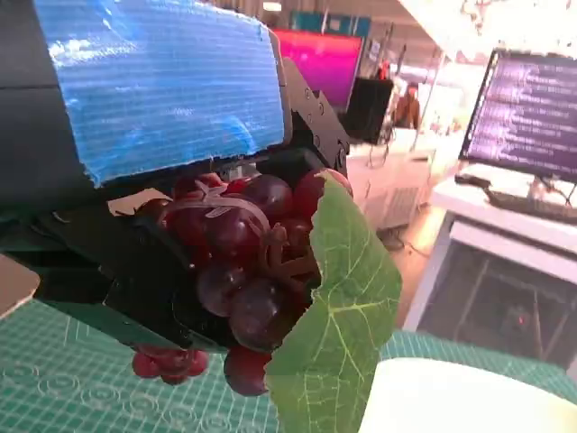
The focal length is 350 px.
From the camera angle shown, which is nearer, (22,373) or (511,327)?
(22,373)

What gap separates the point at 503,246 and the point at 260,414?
105.9 centimetres

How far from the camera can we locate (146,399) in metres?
0.265

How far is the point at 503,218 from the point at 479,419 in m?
0.938

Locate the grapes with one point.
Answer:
[241, 259]

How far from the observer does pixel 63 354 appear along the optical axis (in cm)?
28.8

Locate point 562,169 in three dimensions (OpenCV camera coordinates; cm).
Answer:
(86.6, -15.6, 110.2)

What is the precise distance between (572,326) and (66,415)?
5.280ft

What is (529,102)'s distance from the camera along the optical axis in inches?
42.78

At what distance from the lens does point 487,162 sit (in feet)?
3.878

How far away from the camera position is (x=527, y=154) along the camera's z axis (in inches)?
44.34

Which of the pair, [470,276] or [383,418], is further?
[470,276]

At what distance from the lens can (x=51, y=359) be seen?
281 mm

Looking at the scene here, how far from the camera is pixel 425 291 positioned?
4.905ft

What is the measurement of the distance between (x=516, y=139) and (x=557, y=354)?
858mm

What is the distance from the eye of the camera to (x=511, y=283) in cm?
135.6

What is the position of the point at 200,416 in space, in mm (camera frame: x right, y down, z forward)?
(-65, 148, 262)

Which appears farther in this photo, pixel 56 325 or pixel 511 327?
pixel 511 327
